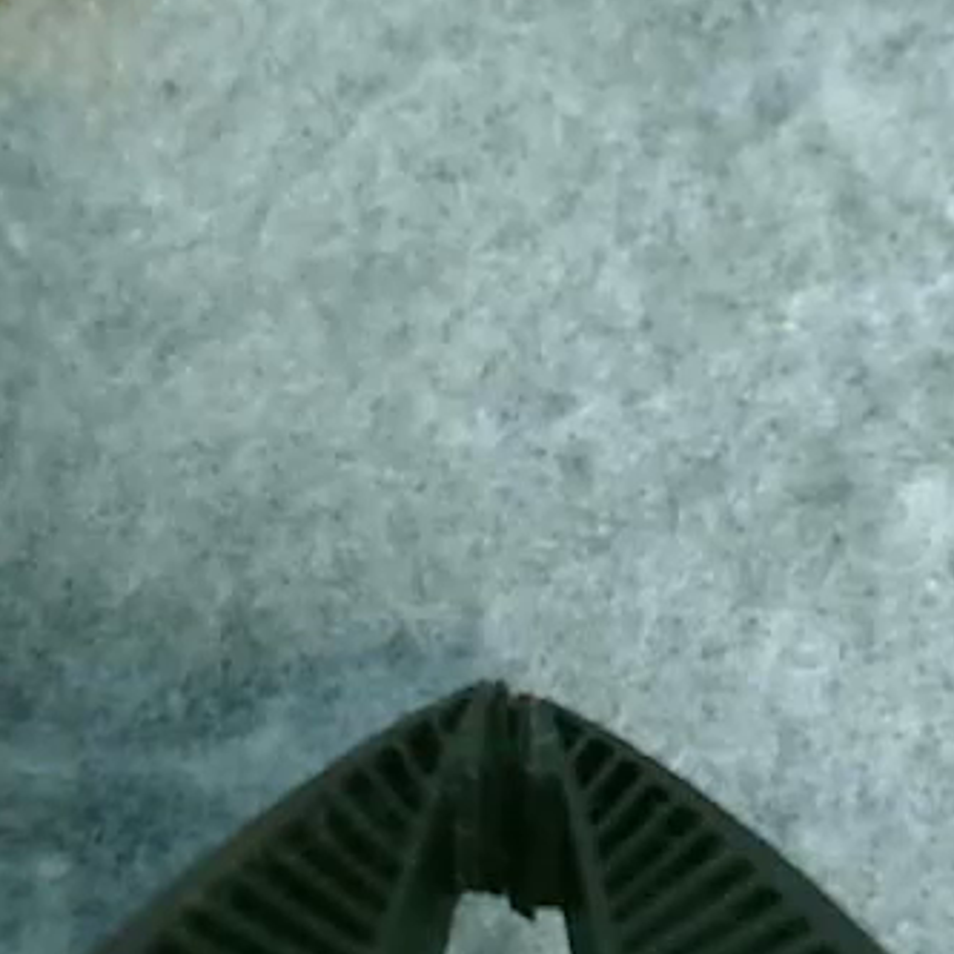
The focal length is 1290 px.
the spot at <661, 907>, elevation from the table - 4.1 centimetres
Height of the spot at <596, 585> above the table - 0.0 centimetres
